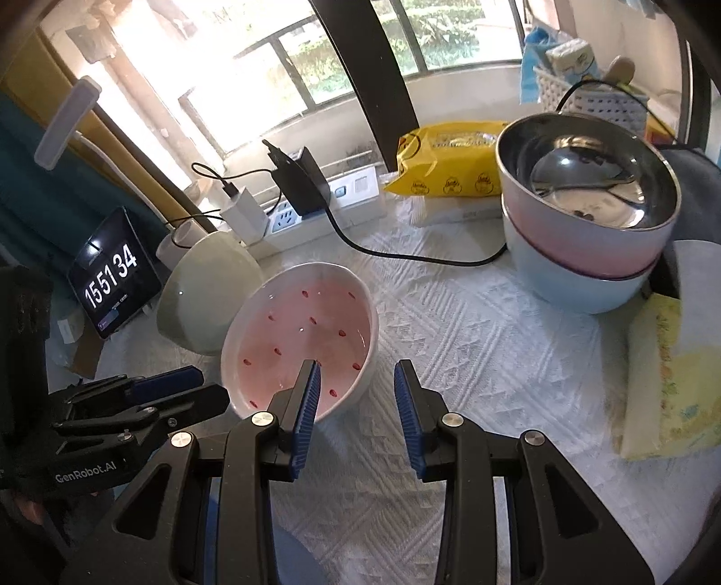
I'm trying to tell which is farther from the camera, pixel [487, 384] or pixel [458, 227].
Options: pixel [487, 384] | pixel [458, 227]
=> pixel [458, 227]
please estimate depth for pixel [195, 409]
Options: 29 centimetres | 8 centimetres | 12 centimetres | 19 centimetres
=> 12 centimetres
Of pixel [437, 124] and pixel [191, 322], which lies nearer to the camera?
Options: pixel [437, 124] | pixel [191, 322]
=> pixel [191, 322]
i need the depth for pixel [327, 128]
Options: 219 centimetres | 152 centimetres
=> 152 centimetres
Depth estimate for pixel [142, 219], please.
Options: 34 centimetres | 71 centimetres
=> 34 centimetres
